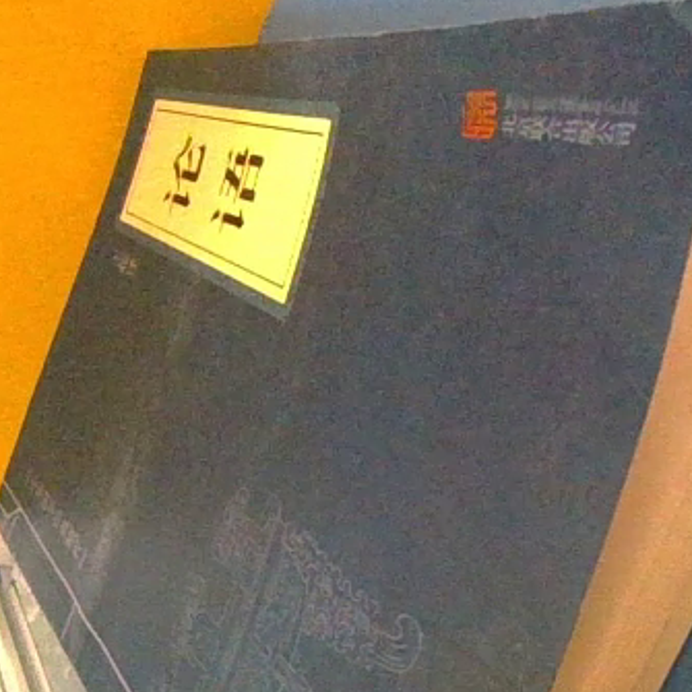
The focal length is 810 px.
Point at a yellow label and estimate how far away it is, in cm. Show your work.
Pixel: (224, 184)
Edges: (203, 262), (248, 110)
Apparent span = sqrt((248 - 203)^2 + (262 - 110)^2) = 159 px
Physical span: about 3.0 cm
Distance = focal length * physical span / apparent span = 810 * 3.0 / 159 = 15.3 cm
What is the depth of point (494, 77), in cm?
9.6
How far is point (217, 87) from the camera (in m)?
0.165
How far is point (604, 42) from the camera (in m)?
0.082
